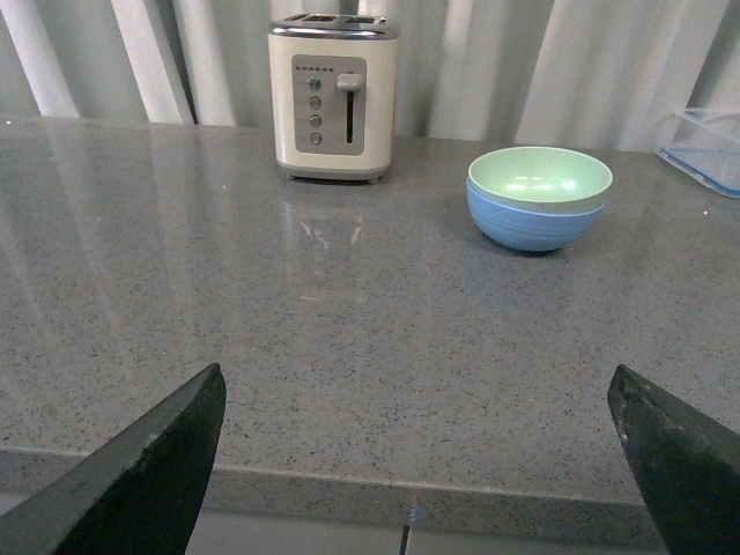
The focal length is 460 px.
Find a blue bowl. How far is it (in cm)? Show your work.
Position in the image: (523, 230)
Edges: (470, 213), (586, 230)
Size in pixels = sqrt((586 - 470)**2 + (230 - 213)**2) = 117 px
Actual size ~ 10.8 cm
Depth = focal length * actual size / size in pixels = 460 * 10.8 / 117 = 42.5 cm
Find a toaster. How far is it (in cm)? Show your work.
Position in the image: (332, 63)
Edges: (271, 94), (393, 99)
Size in pixels = sqrt((393 - 271)**2 + (99 - 94)**2) = 122 px
Actual size ~ 14.1 cm
Depth = focal length * actual size / size in pixels = 460 * 14.1 / 122 = 53.2 cm
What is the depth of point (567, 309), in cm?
37.9
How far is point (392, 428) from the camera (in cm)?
27.0
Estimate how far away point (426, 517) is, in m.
0.25
